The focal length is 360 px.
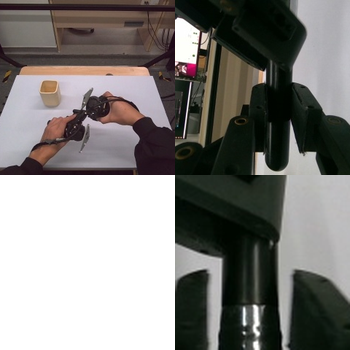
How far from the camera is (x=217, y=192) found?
0.261 feet

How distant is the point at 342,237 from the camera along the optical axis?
0.26 meters

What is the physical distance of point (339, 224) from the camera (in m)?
0.26

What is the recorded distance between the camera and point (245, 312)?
89 millimetres

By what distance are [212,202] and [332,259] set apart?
178 mm

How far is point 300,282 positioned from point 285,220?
149 mm

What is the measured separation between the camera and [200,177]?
0.08 m

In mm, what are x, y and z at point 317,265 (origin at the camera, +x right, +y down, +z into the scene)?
(35, 2, 246)

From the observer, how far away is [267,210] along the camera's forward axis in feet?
0.29

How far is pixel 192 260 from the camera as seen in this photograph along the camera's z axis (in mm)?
217

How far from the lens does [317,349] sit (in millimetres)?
80

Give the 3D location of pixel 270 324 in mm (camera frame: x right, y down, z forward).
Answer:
(2, 15, 91)

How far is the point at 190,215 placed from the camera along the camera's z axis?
0.308 ft

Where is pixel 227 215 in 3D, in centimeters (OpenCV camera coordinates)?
(-0.9, -1.1, 8.8)
